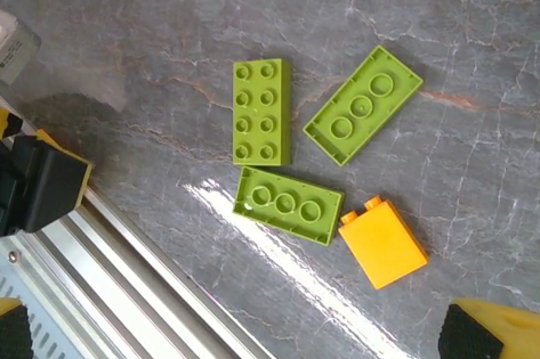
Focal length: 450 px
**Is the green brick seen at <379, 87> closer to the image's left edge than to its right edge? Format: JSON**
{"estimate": "no"}

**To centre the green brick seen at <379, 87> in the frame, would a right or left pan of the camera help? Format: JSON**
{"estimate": "right"}

